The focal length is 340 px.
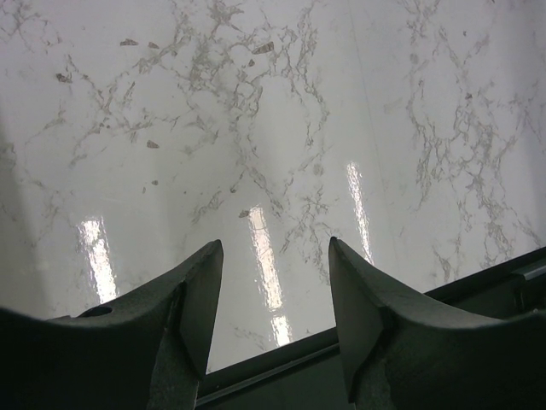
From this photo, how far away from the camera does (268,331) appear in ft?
1.089

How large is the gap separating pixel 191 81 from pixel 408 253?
0.994 feet

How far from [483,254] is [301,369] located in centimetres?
28.5

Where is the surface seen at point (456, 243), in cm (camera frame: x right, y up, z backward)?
(22.8, -4.8, -42.2)

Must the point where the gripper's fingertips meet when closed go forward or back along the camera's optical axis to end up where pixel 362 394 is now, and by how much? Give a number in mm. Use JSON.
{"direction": "back", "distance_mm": 57}

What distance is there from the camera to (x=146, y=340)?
0.064 meters

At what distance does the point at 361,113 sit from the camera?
37.5cm

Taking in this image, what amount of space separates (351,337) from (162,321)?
0.200 feet

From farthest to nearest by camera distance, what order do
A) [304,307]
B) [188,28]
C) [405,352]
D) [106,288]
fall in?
[304,307], [188,28], [106,288], [405,352]

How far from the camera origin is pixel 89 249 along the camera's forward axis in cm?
27.8

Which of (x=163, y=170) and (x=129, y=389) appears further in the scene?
(x=163, y=170)

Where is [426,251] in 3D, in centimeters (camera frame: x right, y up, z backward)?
(18.1, -5.5, -40.4)

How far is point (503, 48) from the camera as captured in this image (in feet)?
1.512

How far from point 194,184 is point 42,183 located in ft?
0.396

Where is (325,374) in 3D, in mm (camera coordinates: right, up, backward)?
(51, -177, -350)

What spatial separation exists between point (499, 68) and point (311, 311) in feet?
1.373

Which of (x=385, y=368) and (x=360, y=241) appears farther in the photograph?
(x=360, y=241)

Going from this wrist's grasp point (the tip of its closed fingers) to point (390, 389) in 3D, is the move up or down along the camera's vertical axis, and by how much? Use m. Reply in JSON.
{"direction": "down", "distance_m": 0.021}

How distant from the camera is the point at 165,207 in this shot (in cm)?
30.1

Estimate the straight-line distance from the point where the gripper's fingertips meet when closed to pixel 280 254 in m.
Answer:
0.191

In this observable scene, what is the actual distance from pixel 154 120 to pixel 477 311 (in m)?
0.446

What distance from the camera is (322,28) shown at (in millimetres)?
361

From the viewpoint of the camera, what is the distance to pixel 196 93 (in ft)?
1.025

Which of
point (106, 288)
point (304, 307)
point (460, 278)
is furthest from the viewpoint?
point (460, 278)

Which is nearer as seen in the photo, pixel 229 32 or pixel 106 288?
pixel 106 288

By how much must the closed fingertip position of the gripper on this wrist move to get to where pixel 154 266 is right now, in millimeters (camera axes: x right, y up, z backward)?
(-107, -34, -147)

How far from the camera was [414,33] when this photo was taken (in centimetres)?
40.5
